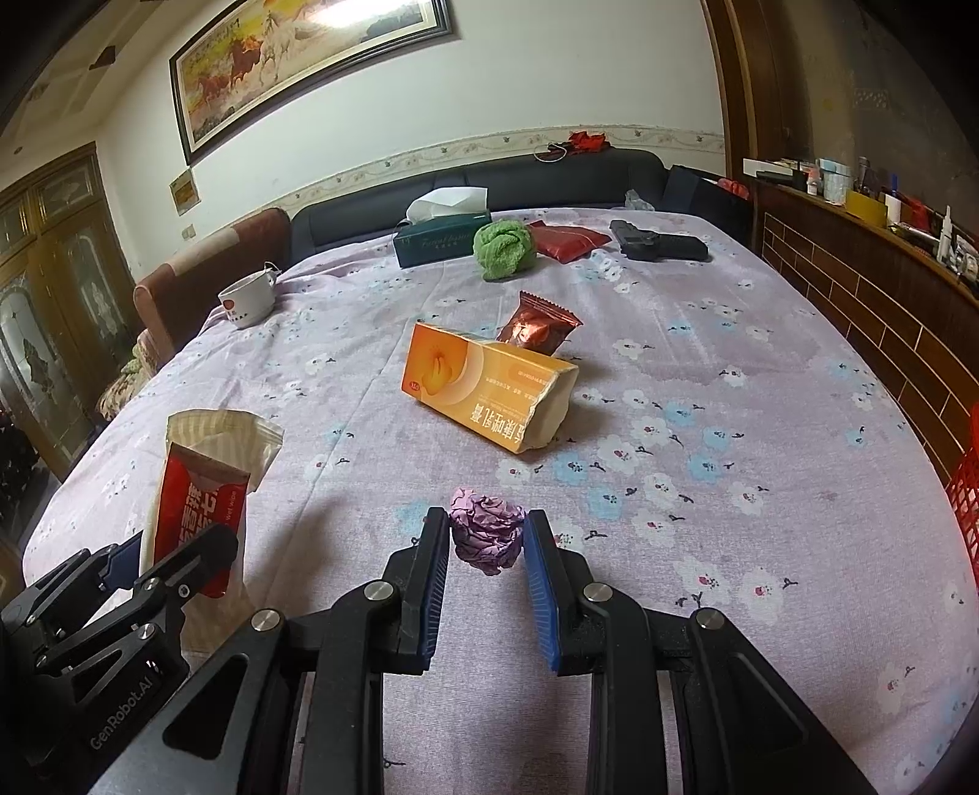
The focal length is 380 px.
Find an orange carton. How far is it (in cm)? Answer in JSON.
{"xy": [511, 393], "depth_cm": 19.1}
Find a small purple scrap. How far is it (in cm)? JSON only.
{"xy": [487, 525], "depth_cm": 12.1}
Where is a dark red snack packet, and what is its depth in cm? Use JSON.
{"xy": [538, 326], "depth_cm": 21.8}
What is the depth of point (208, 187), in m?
1.606
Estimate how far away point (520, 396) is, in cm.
18.8
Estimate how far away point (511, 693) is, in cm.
10.9
